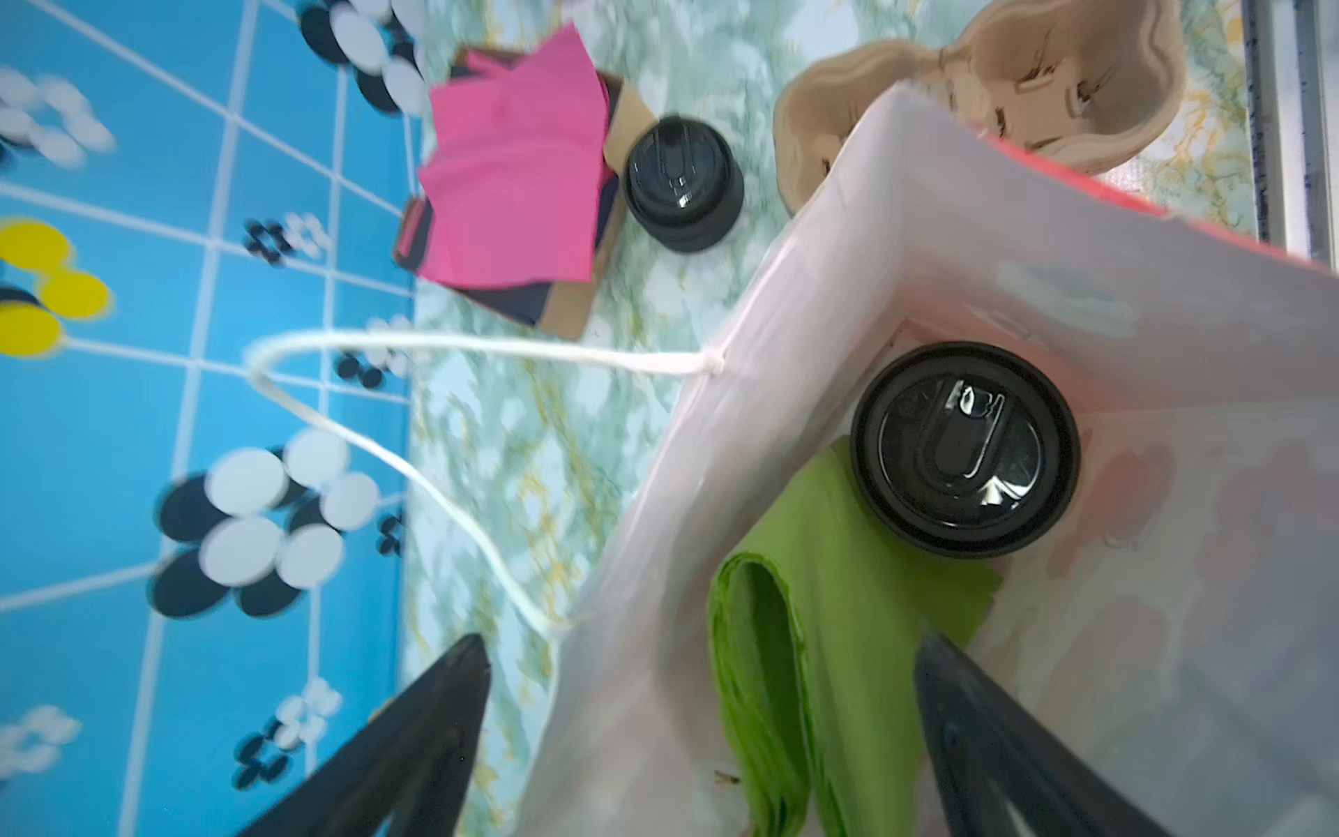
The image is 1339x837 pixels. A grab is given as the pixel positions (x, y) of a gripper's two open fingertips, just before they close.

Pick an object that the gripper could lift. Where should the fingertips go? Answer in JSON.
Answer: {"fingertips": [[473, 549], [510, 523]]}

